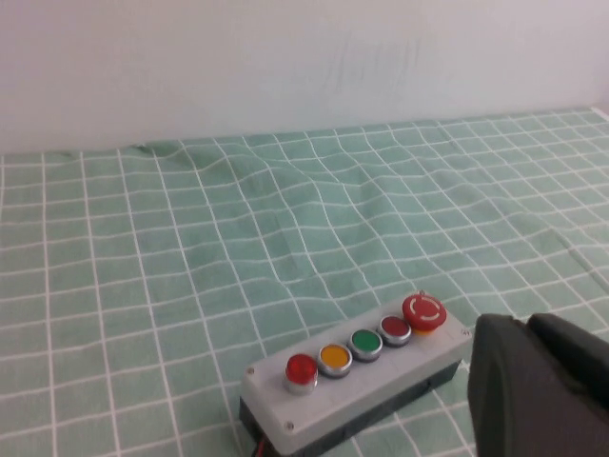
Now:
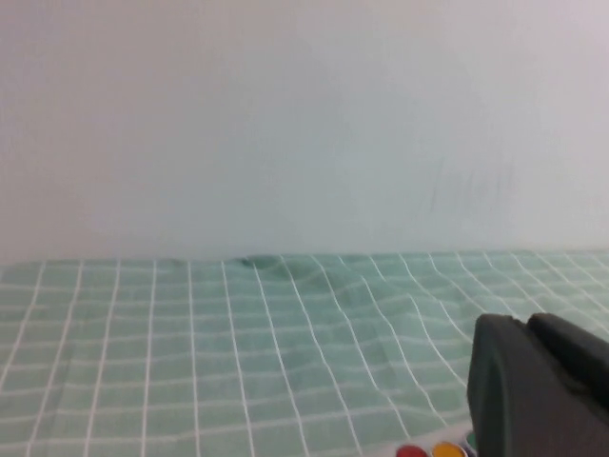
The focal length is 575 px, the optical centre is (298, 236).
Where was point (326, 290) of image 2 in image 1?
[230, 179]
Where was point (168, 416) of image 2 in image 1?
[72, 327]
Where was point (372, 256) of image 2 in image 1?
[277, 136]
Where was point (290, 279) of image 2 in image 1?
[193, 167]
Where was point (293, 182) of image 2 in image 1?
[186, 61]
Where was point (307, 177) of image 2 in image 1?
[202, 55]
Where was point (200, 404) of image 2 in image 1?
[104, 310]
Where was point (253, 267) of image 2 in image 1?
[153, 154]
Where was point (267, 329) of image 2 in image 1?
[170, 227]
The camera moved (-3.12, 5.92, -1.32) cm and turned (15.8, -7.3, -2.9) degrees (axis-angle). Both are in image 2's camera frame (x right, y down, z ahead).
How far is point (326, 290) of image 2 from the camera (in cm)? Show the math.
Match in image 1: (230, 179)
Lens distortion: small
Without the rotation = (230, 179) rotated by (-15.8, 7.3, 2.9) degrees = (303, 337)
Shift in y = 337 - 290 = 47 px
Pixels from centre = 337 - 236 = 101 px
Depth = (focal length * move down - pixels from centre * move ahead) / shift = (575 * 5.92 - 101 * (-1.32)) / 47 = (3404 - (-133.32)) / 47 = 3537.32 / 47 = 75.3 cm
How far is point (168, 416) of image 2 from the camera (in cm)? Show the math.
Match in image 1: (72, 327)
Lens distortion: small
Without the rotation = (72, 327) rotated by (-15.8, 7.3, 2.9) degrees = (130, 483)
Shift in y = 483 - 416 = 67 px
Pixels from centre = 483 - 236 = 247 px
Depth = (focal length * move down - pixels from centre * move ahead) / shift = (575 * 5.92 - 247 * (-1.32)) / 67 = (3404 - (-326.04)) / 67 = 3730.04 / 67 = 55.7 cm
